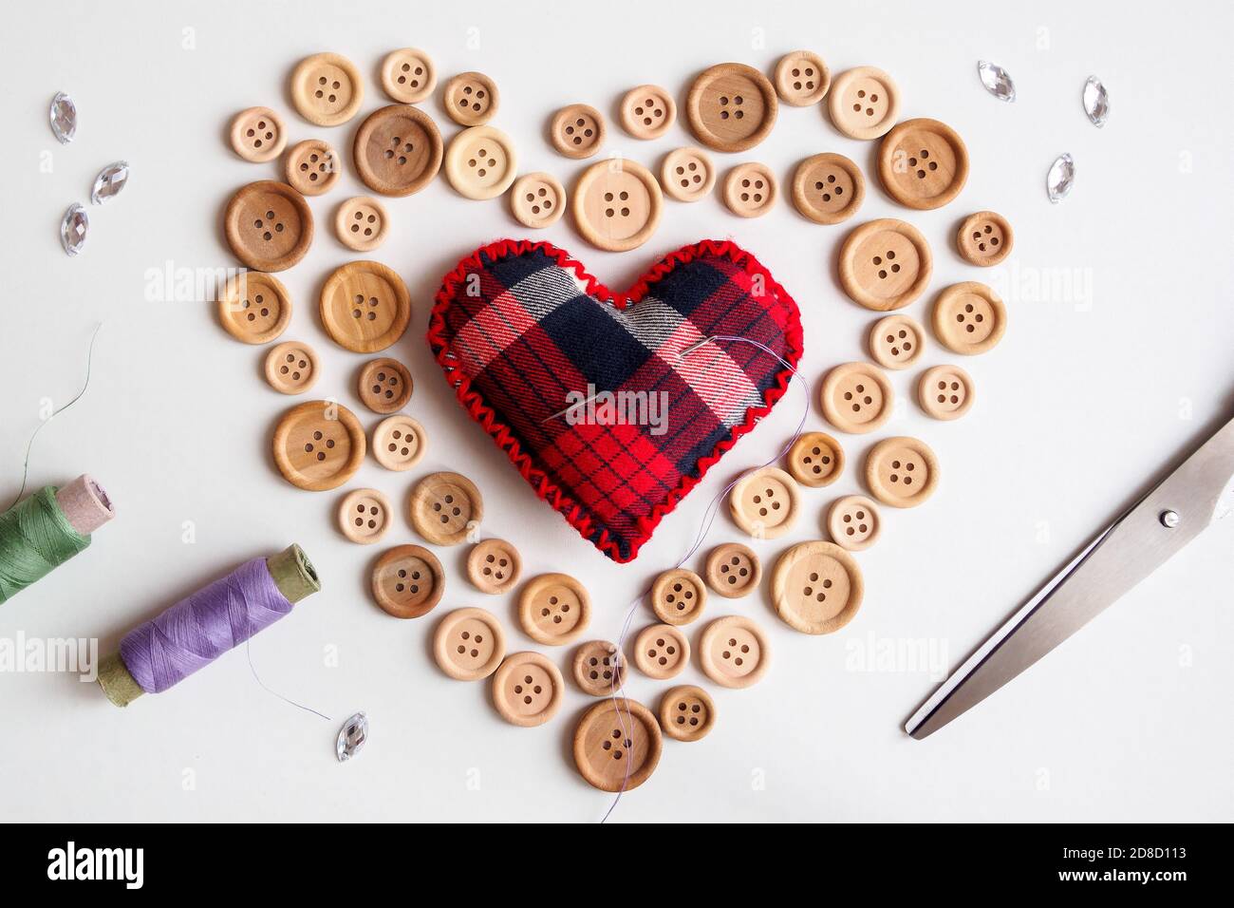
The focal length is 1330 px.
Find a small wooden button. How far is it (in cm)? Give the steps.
Location: (815, 587)
Edge pixels: (785, 553), (848, 621)
Apparent span = √((848 - 785)² + (621 - 553)²) = 93 px
Real span ≈ 2.6 cm
Distance from the camera = focal length × real span / apparent span = 1330 × 2.6 / 93 = 37.2 cm
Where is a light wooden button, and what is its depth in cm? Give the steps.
Location: (319, 444)
Edge pixels: (279, 468), (359, 422)
Apparent span = √((359 - 279)² + (468 - 422)²) = 92 px
Real span ≈ 2.5 cm
Distance from the camera = focal length × real span / apparent span = 1330 × 2.5 / 92 = 36.1 cm
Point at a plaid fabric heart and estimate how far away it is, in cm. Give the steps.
Location: (613, 373)
Edge pixels: (439, 362), (788, 381)
Apparent span = √((788 - 439)² + (381 - 362)²) = 350 px
Real span ≈ 9.0 cm
Distance from the camera = focal length × real span / apparent span = 1330 × 9.0 / 350 = 34.2 cm
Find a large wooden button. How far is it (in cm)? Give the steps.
Location: (924, 163)
Edge pixels: (883, 143), (963, 183)
Apparent span = √((963 - 883)² + (183 - 143)²) = 89 px
Real span ≈ 2.5 cm
Distance from the camera = focal length × real span / apparent span = 1330 × 2.5 / 89 = 37.4 cm
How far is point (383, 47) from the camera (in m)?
0.36
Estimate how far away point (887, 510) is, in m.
0.37
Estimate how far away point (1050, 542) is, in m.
0.37
